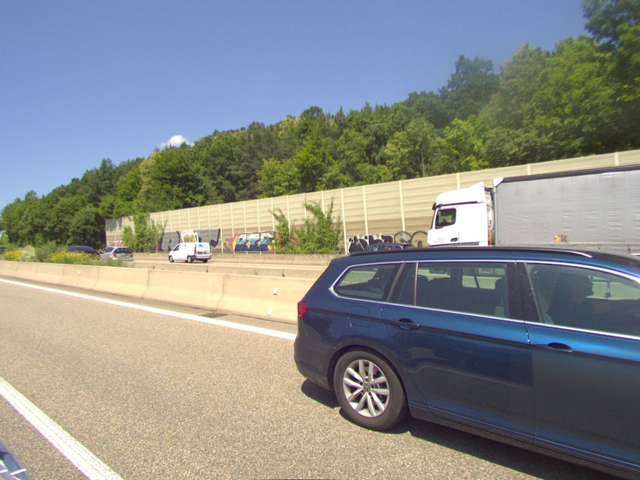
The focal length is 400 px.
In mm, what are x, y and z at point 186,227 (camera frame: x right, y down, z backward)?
(-15631, -1414, -45875)

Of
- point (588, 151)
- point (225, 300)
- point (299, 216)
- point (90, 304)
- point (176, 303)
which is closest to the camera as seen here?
point (225, 300)

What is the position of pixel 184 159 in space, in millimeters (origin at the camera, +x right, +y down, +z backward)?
(-18857, -10921, -54609)

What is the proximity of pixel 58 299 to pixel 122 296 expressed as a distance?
6.59 feet

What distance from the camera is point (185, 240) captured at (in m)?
46.0

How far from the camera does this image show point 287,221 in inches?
1386

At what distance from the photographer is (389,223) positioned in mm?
28892

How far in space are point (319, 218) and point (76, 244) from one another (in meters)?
64.4

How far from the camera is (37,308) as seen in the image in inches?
385

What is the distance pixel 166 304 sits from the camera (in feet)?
33.4

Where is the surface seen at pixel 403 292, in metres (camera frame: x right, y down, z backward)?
(0.99, 0.60, -4.76)

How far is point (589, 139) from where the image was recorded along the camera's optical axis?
80.0 ft

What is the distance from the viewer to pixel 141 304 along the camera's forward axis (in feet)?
34.5

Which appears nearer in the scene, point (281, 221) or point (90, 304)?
point (90, 304)

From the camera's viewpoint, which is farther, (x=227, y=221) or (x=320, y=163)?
(x=320, y=163)

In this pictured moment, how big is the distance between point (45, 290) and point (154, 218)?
3802 cm

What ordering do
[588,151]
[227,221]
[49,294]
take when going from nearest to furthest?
[49,294]
[588,151]
[227,221]

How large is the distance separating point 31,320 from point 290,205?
27468 mm

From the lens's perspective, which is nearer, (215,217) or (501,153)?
(501,153)

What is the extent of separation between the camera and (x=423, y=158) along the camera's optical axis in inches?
1560

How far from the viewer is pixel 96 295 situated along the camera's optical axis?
12.6 meters

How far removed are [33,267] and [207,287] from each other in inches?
552

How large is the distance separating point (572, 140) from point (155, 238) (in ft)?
147
